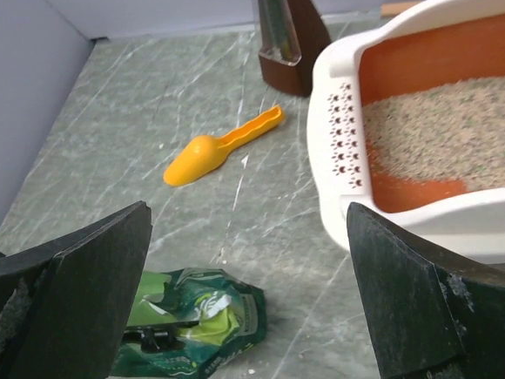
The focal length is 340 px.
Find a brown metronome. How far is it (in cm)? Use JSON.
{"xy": [294, 35], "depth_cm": 49.0}
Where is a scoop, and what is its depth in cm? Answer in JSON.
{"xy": [205, 152], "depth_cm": 54.3}
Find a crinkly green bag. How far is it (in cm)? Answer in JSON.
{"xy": [227, 305], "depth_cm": 29.0}
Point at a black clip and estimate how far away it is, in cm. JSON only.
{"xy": [155, 337], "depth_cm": 27.1}
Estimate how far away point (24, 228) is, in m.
0.660
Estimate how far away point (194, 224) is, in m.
0.535
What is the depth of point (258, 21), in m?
0.512
